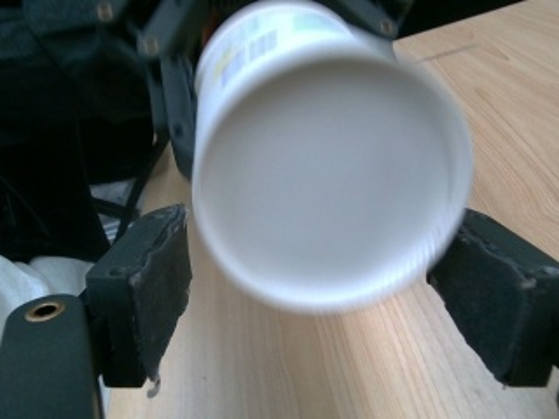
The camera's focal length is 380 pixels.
Input: What's the camera depth reading for the surface at (34, 280)? Use mm. Roughly is fine. Answer in JSON.
Output: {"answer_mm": 294}
Input: How far does the camera sit from the surface at (49, 281)? Use mm. Roughly is fine. Answer in JSON.
Output: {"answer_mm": 314}
Input: How much distance separates the camera from the surface at (292, 105)? Use mm. Roughly is fine. Answer in JSON.
Output: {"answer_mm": 76}
